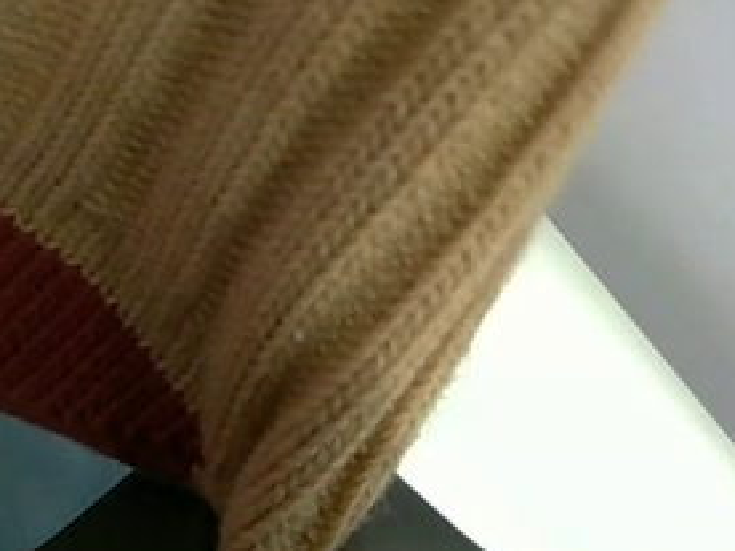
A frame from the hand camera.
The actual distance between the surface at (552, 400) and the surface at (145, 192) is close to 0.45 meters.
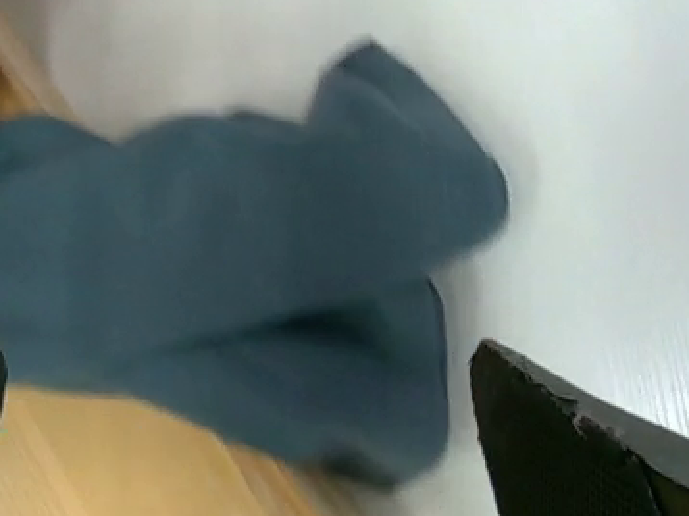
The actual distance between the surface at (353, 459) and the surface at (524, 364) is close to 0.15 meters.
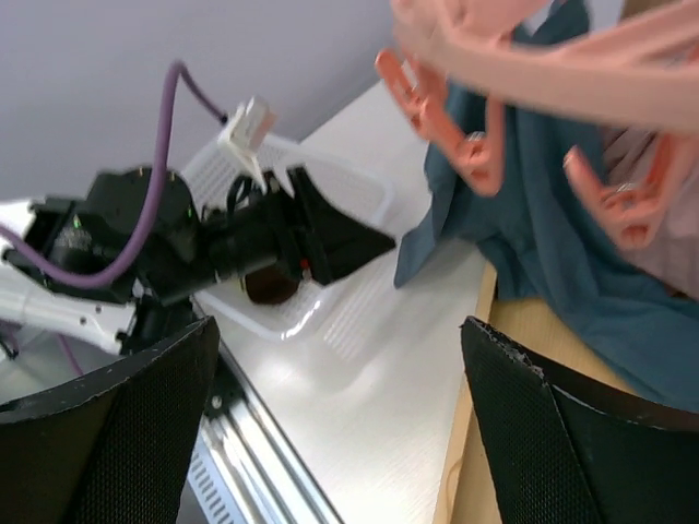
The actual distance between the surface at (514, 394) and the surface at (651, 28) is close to 0.12 meters.
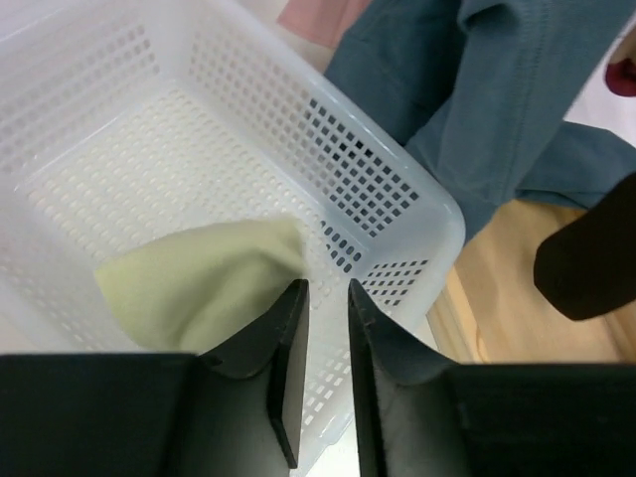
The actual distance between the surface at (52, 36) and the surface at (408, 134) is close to 0.28 meters.
